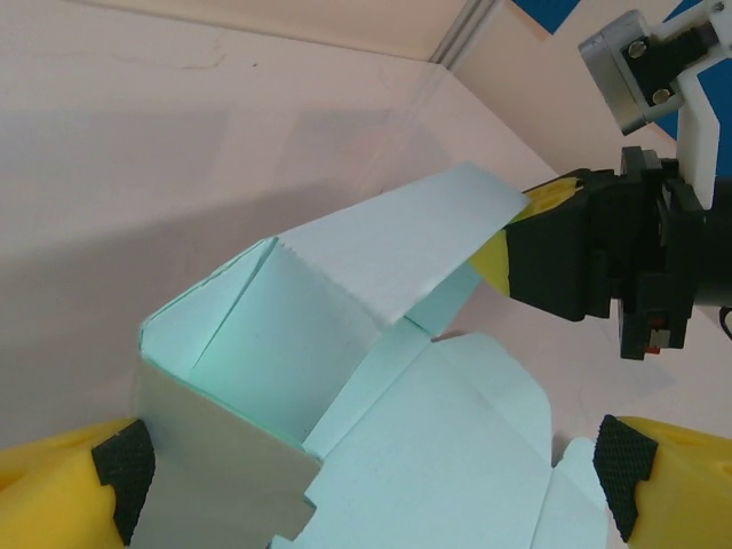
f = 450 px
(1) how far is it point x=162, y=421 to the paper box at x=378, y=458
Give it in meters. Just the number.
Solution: 0.134
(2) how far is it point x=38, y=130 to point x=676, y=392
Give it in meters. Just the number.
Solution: 0.523
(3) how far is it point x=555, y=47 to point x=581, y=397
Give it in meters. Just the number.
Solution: 0.590
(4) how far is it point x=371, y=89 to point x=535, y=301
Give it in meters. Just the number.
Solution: 0.366
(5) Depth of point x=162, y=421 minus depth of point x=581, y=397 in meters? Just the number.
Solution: -0.231
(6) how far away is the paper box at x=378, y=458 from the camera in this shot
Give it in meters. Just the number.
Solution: 0.208
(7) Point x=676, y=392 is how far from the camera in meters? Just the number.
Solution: 0.411
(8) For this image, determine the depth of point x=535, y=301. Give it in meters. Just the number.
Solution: 0.217
